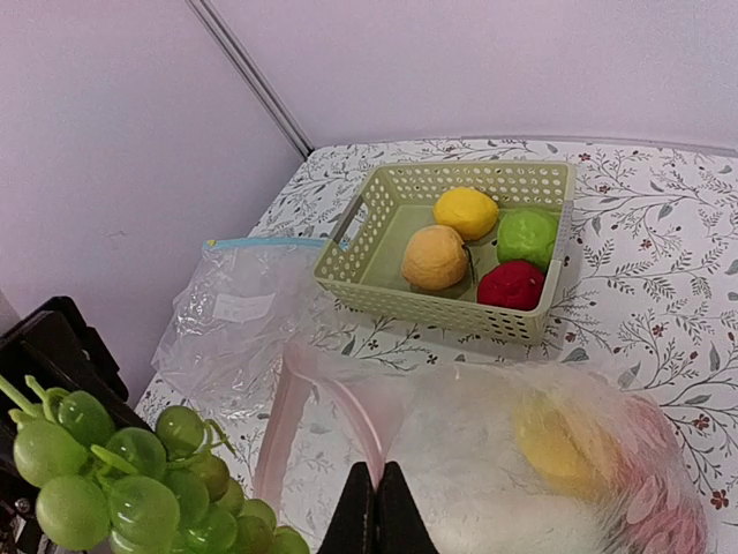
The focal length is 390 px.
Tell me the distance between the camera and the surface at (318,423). 45.3 cm
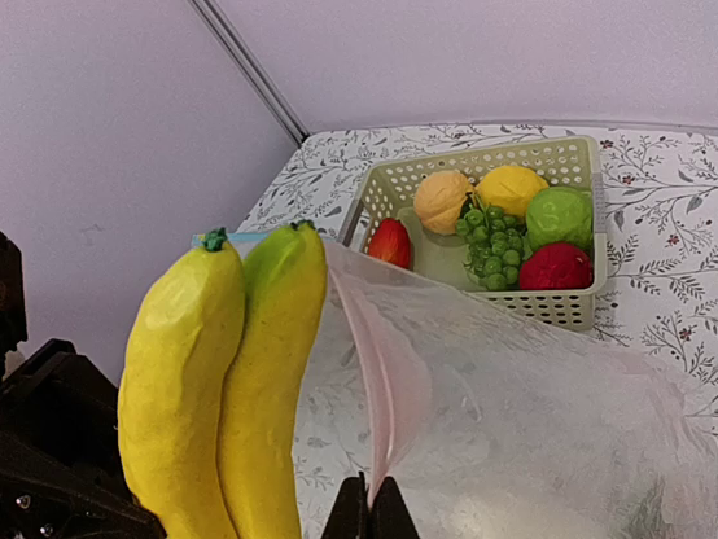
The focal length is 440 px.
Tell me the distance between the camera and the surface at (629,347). 35.6 cm
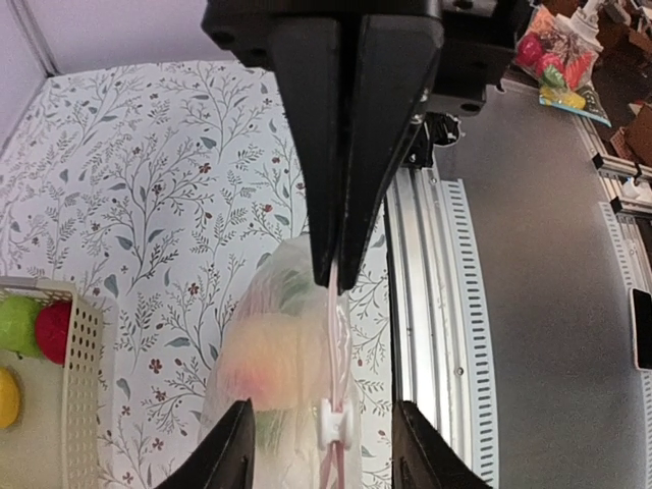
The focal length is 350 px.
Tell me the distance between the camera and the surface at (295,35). 8.2 cm
